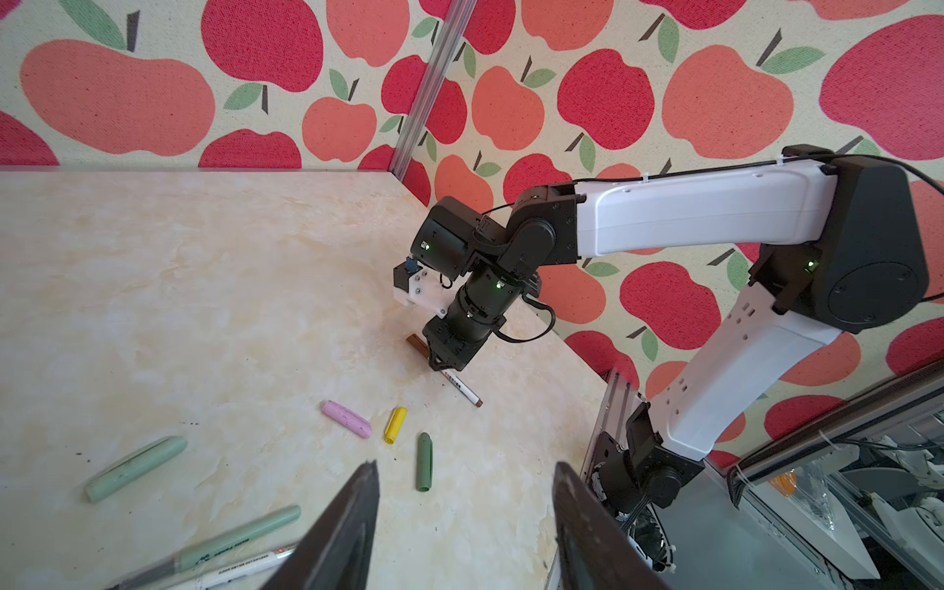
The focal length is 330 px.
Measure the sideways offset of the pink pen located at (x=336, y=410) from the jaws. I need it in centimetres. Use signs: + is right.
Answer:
-13.6
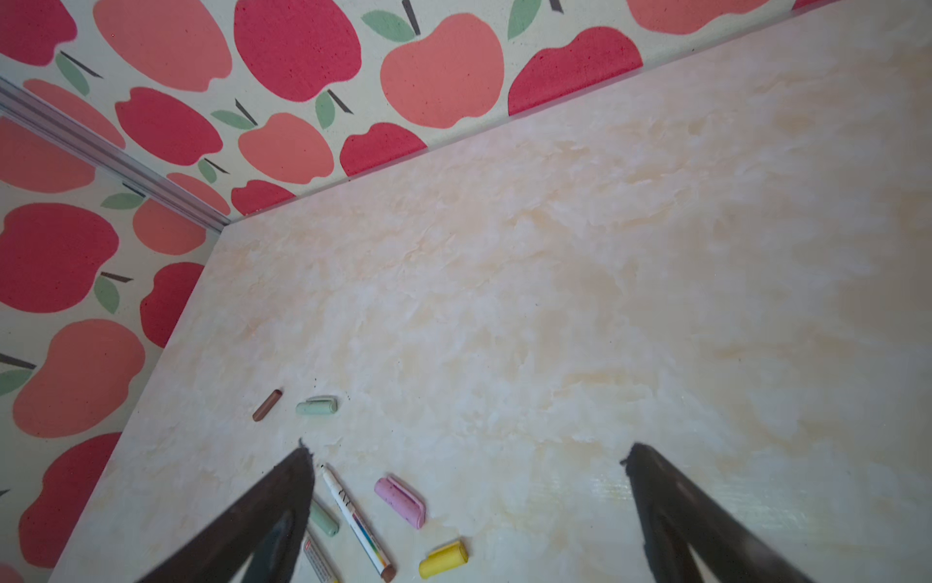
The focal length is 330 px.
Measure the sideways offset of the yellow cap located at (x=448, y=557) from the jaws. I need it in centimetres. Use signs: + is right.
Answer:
-1.6
